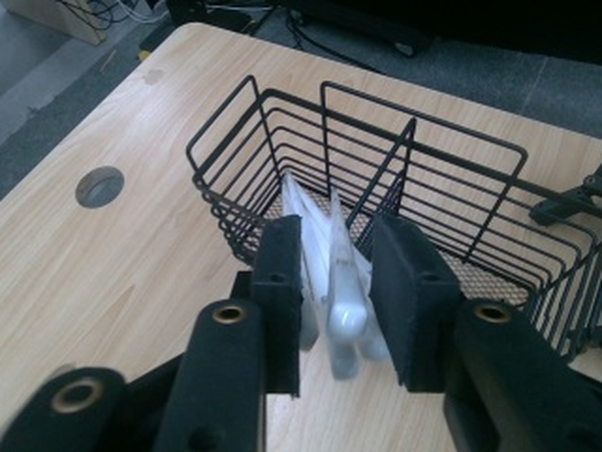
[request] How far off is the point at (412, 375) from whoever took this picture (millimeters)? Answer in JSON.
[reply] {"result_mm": 80}
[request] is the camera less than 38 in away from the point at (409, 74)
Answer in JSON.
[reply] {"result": false}
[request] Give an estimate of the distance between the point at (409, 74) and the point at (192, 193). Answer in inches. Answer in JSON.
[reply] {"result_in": 43.2}
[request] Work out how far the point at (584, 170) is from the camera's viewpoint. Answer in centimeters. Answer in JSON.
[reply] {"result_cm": 35.8}
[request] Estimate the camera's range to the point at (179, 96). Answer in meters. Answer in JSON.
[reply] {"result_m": 0.451}
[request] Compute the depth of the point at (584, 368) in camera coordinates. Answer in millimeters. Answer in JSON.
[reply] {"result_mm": 279}
